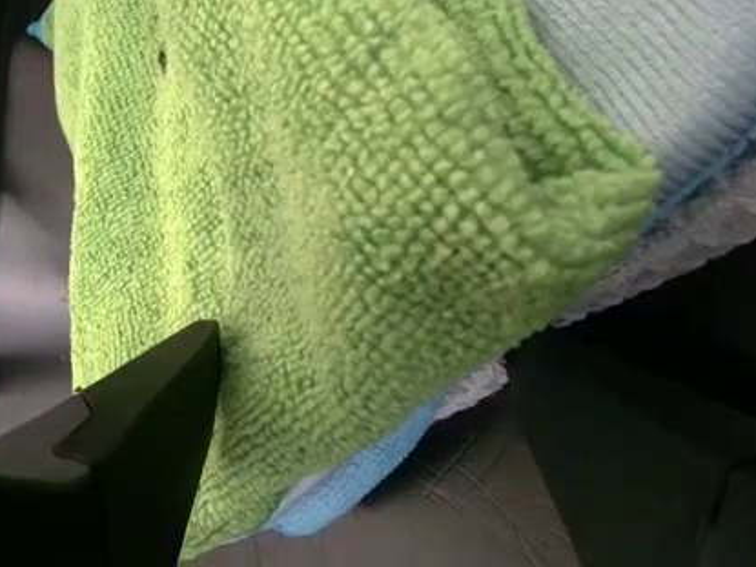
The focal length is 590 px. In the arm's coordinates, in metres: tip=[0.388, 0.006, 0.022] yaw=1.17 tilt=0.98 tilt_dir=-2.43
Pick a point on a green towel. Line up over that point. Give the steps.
Green towel: at (361, 192)
Where the gripper would land: (362, 342)
Error right in the image ≈ 0.023 m
Error up in the image ≈ 0.024 m
Image right, in the arm's axes = (cos(yaw), sin(yaw)) = (cos(1.17), sin(1.17)) = (0.390, 0.921)
Image up, in the arm's axes = (-sin(yaw), cos(yaw)) = (-0.921, 0.390)
Move = error right * image right + error up * image up = 0.023 * (0.390, 0.921) + 0.024 * (-0.921, 0.390) = (-0.013, 0.031) m
Target = tip + move = (0.388, 0.006) + (-0.013, 0.031) = (0.375, 0.037) m
Length of the move = sqrt((-0.013)^2 + 0.031^2) = 0.034 m
Lined up to begin with (within 0.02 m)? 0.034 >= 0.02, so no
